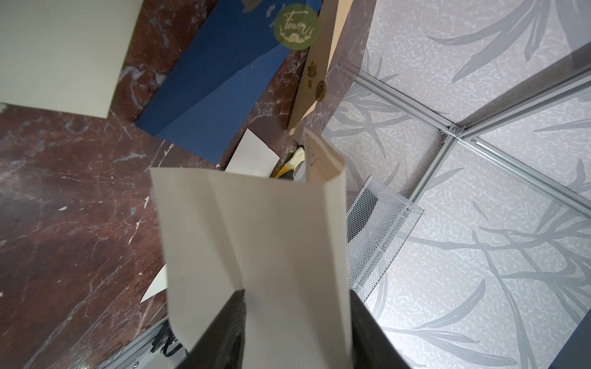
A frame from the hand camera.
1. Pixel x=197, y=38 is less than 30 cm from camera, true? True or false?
True
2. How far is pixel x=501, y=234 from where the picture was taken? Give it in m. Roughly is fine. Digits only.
0.66
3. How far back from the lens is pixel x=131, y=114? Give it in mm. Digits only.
133
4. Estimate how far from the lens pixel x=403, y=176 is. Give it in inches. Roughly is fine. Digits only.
28
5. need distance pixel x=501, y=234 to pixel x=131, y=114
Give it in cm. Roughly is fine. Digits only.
96
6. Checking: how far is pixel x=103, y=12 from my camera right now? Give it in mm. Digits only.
97
